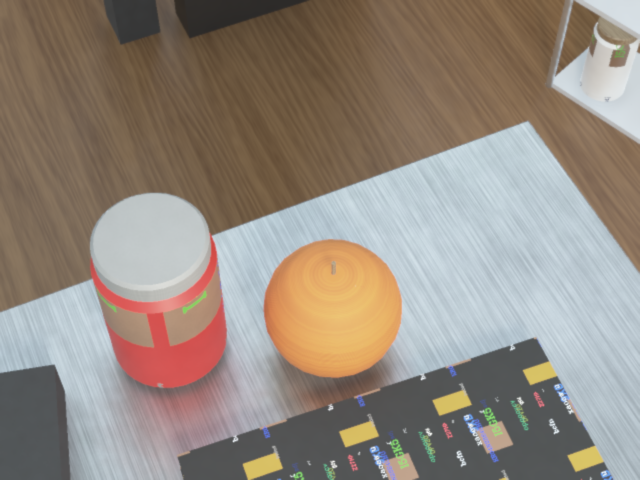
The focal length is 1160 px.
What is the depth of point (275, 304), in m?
0.645
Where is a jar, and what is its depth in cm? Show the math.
Location: (159, 289)
Edges: (98, 298), (220, 281)
Size in the image = sqrt((220 - 98)^2 + (298 - 281)^2) = 123 px
Real size: about 6.5 cm
Depth = focal length * real size / size in the image = 1160 * 6.5 / 123 = 61.3 cm
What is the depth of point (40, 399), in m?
0.639
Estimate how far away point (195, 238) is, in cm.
60.8
